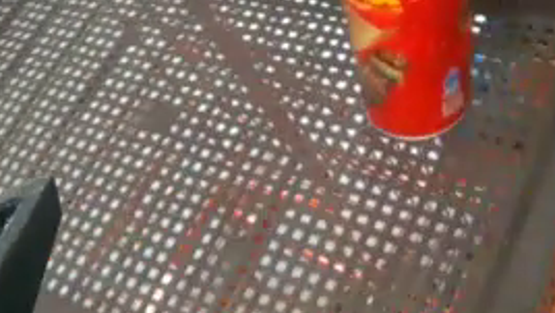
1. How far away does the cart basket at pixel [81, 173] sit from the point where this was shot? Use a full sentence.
The camera sees the cart basket at pixel [81, 173] at a depth of 46.5 cm.
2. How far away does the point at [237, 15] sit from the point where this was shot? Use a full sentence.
The camera sees the point at [237, 15] at a depth of 51.4 cm.
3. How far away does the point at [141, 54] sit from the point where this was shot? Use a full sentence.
The camera sees the point at [141, 54] at a depth of 51.3 cm.
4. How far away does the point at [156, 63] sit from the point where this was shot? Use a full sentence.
The camera sees the point at [156, 63] at a depth of 50.5 cm.
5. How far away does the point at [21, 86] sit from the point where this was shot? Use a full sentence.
The camera sees the point at [21, 86] at a depth of 52.6 cm.
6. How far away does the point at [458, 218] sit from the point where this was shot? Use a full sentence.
The camera sees the point at [458, 218] at a depth of 38.1 cm.
